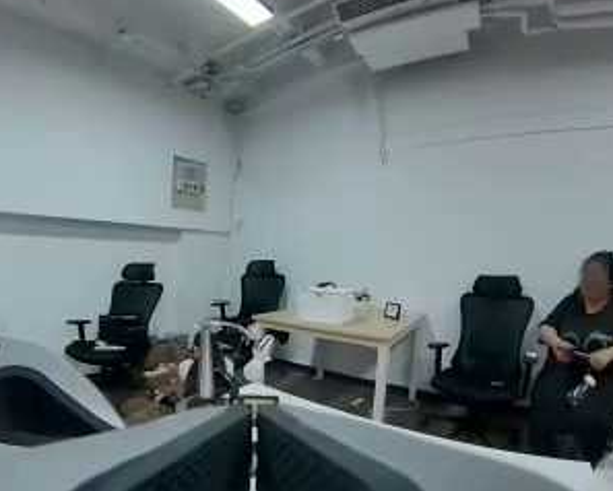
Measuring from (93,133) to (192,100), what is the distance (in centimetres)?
128.6

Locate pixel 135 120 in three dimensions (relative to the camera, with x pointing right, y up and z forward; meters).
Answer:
(-1.616, 1.237, 2.624)

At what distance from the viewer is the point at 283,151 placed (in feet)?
11.246

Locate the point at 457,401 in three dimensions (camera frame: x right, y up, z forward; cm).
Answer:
(91.0, -89.7, 168.5)

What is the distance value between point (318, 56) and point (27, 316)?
143.95 inches

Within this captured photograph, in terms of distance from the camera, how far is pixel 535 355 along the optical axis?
5.268ft

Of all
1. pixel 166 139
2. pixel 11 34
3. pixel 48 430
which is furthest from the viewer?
pixel 166 139

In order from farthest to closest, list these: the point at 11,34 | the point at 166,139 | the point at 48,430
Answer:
the point at 166,139
the point at 11,34
the point at 48,430

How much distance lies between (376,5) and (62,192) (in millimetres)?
2827

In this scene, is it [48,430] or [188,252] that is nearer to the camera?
[48,430]

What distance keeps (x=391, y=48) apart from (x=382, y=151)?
89.4cm

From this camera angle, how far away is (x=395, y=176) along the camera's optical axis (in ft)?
9.144

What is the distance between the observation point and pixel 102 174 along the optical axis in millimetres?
2370

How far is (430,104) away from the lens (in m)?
2.644

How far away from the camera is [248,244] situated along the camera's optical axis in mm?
3606

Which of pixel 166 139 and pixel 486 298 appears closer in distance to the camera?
pixel 486 298

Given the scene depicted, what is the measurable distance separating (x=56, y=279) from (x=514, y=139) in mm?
3902

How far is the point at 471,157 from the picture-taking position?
2.469 m

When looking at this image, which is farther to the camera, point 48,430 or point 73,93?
point 73,93

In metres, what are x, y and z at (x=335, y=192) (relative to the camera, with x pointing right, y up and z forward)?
(0.289, 0.515, 3.079)

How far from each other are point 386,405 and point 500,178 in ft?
6.575

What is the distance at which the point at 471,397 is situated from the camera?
64.22 inches

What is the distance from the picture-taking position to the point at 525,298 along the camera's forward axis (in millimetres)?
2058
